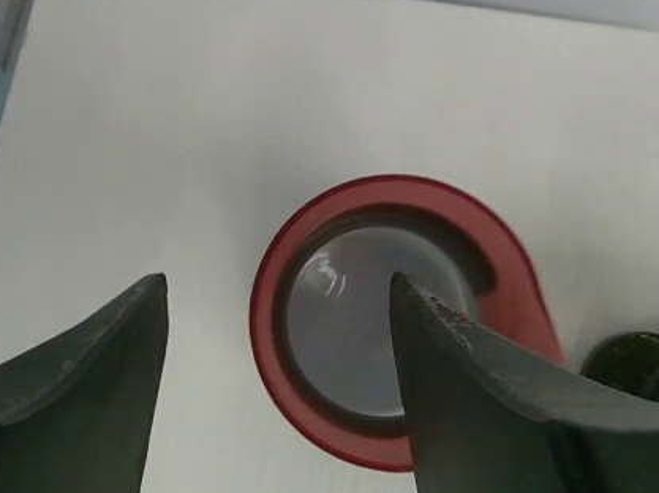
- The spot at pixel (101, 440) and the round red dripper near (517, 288): which one is nearer to the camera?
- The spot at pixel (101, 440).
- i need the depth for the spot at pixel (76, 270)
Answer in cm.
- 28.5 centimeters.
- Please tell me the depth of the spot at pixel (252, 135) as seen from the camera. Answer in cm.
- 29.3 centimeters.
- 20 centimeters: is the spot at pixel (150, 43) farther than that from the camera?
- Yes.
- Now determine: the spot at pixel (271, 482) or the spot at pixel (361, 444), which is farther from the camera?
- The spot at pixel (271, 482).
- Tell me how far into the scene the spot at pixel (176, 443) sits, measured from the camera. Answer in cm.
- 27.4 centimeters.
